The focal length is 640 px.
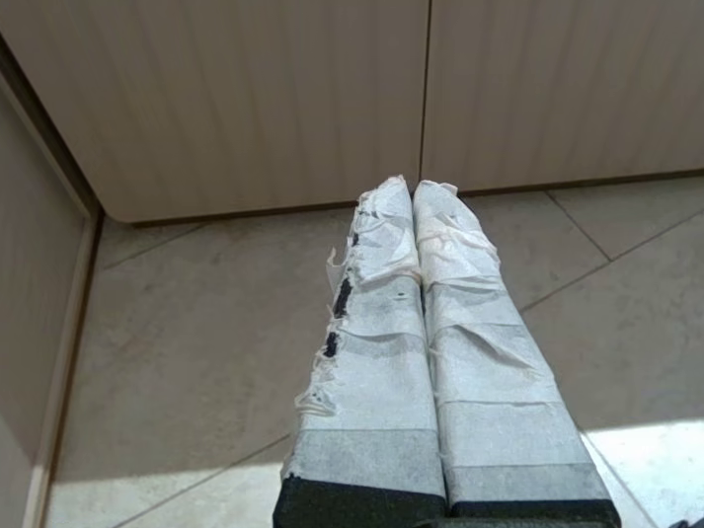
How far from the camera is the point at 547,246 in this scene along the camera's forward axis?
87.4cm

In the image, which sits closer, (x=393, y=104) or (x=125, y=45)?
(x=125, y=45)

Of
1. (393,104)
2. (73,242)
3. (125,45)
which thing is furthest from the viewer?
(73,242)

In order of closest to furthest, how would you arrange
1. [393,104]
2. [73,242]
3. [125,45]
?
[125,45] < [393,104] < [73,242]

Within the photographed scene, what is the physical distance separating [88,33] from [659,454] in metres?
0.745

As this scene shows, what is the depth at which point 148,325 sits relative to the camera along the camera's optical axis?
2.720ft

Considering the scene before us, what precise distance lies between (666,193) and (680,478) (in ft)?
1.337

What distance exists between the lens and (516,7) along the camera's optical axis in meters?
0.630

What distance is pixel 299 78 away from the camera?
680mm

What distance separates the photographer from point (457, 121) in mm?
758

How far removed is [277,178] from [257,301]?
0.164 meters

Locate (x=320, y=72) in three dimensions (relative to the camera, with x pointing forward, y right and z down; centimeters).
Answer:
(67.5, -3.4, -20.5)

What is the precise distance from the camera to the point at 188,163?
775 millimetres

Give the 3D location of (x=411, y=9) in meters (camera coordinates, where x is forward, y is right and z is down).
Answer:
(0.621, 0.058, -0.251)

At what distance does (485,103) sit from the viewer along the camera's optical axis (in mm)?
738

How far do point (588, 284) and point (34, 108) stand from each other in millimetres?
713

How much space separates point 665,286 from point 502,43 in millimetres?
398

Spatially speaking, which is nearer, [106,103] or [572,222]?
[106,103]

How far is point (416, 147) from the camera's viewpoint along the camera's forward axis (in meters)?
0.787

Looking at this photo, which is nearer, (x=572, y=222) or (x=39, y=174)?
(x=39, y=174)

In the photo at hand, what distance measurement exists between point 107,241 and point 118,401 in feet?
0.809

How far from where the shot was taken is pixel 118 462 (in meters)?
0.733

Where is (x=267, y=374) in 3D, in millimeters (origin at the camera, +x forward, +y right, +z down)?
(788, -104, 134)
